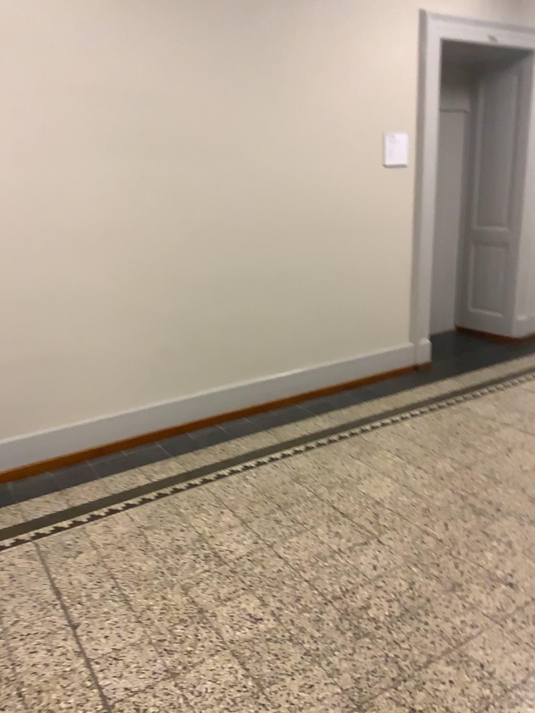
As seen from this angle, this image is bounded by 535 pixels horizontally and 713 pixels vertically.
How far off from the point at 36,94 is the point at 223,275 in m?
1.37

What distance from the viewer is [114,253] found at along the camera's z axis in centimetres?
321

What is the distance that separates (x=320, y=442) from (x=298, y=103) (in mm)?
2058

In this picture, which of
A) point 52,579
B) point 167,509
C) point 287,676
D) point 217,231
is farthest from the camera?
point 217,231

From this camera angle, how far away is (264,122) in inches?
139

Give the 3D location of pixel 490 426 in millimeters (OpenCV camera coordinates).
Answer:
(1318, 456, 3482)

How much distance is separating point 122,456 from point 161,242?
1221 mm

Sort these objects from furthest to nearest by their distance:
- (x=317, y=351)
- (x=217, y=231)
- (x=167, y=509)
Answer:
(x=317, y=351) > (x=217, y=231) > (x=167, y=509)

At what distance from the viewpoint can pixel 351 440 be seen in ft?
11.1

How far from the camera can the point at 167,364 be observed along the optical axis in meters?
3.53

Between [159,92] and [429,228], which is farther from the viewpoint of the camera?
[429,228]

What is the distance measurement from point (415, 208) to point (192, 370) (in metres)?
2.03

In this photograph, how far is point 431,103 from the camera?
165 inches

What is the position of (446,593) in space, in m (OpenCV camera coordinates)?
(0.64, 0.88, 2.12)

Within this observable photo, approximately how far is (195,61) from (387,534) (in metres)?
2.61

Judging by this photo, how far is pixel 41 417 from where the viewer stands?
3174mm

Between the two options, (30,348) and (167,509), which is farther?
(30,348)

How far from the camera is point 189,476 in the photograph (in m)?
3.05

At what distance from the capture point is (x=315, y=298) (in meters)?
4.02

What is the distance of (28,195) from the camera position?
2.90 meters

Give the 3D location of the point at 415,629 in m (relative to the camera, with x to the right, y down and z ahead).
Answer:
(0.49, 0.93, 1.96)

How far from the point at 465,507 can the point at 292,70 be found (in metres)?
2.65

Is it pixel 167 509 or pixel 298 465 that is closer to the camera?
pixel 167 509
